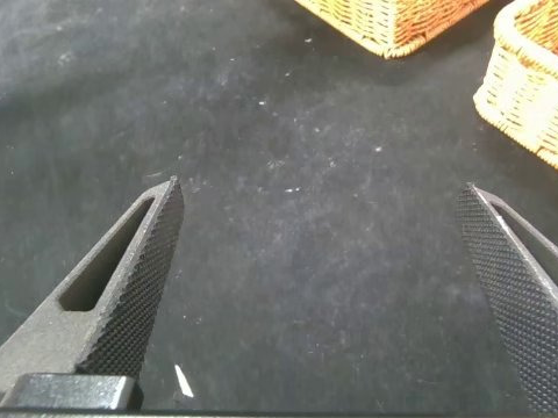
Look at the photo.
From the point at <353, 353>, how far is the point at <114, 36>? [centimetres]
45.1cm
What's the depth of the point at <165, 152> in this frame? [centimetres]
33.8cm
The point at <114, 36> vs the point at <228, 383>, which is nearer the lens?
the point at <228, 383>
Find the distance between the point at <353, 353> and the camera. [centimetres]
21.7cm
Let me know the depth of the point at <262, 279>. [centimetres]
25.6cm
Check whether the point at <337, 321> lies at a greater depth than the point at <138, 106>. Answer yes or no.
no
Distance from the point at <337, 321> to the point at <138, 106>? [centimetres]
28.8cm
